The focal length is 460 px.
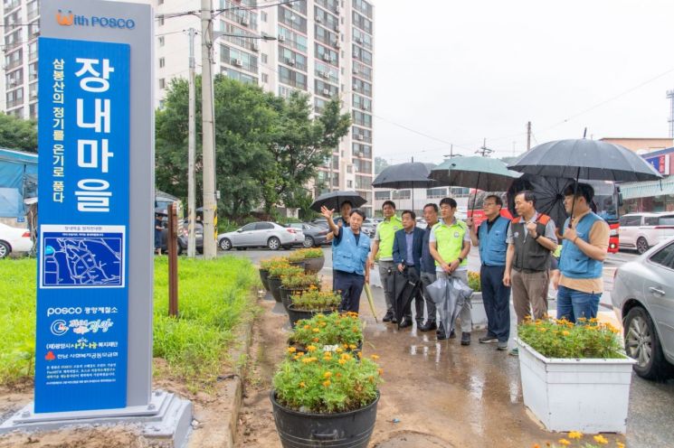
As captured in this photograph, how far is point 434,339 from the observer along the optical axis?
234 inches

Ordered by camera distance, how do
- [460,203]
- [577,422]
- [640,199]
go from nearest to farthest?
[577,422] < [640,199] < [460,203]

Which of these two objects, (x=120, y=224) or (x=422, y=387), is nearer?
(x=120, y=224)

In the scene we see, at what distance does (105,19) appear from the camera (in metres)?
2.84

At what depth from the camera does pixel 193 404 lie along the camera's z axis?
3381 millimetres

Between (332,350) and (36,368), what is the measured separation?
1.83 metres

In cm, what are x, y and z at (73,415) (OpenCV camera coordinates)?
(-160, 117, 279)

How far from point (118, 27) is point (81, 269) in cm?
151

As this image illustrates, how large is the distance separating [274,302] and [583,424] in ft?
19.5

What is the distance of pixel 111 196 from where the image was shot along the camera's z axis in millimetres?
2807

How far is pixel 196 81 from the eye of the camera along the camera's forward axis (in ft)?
84.3

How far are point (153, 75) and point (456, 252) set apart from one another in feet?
13.3

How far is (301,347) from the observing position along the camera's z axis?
396 centimetres

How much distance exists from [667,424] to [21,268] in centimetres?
1024

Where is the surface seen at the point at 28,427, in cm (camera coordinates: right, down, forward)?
(-183, 121, 271)

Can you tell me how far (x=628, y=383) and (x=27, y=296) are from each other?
275 inches

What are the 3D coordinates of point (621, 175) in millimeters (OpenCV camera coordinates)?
(2888, -490, 4648)

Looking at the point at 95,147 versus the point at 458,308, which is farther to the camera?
the point at 458,308

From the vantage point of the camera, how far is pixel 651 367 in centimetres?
426

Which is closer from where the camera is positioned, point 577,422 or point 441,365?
point 577,422

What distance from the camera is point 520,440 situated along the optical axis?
3.33m

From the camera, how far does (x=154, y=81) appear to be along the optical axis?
300 centimetres

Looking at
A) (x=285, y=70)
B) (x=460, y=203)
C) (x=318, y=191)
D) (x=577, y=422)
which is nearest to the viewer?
(x=577, y=422)
